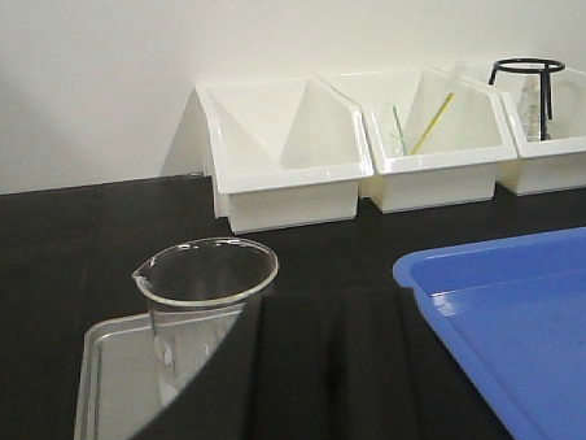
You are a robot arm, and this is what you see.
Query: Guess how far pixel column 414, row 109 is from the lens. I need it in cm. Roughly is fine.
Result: 84 centimeters
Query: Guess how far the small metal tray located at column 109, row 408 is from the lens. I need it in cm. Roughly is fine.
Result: 41 centimeters
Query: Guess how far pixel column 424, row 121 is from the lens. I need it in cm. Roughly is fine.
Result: 82 centimeters
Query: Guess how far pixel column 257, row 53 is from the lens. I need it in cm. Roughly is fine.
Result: 79 centimeters
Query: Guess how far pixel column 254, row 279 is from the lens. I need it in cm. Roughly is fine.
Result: 37 centimeters
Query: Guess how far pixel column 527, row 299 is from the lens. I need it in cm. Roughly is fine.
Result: 50 centimeters
